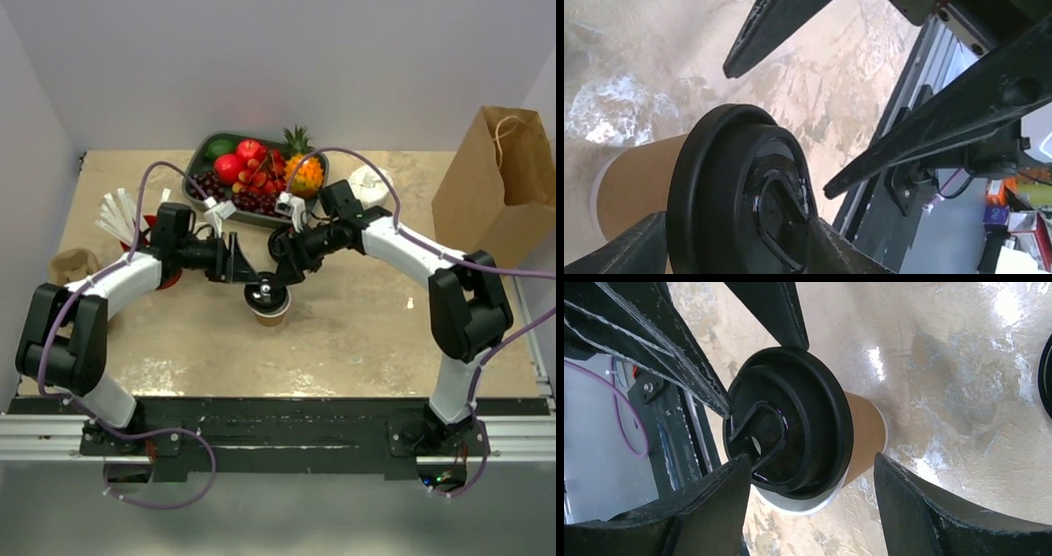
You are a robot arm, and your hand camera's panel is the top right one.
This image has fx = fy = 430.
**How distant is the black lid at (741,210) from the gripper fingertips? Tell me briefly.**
Close to 0.5 cm.

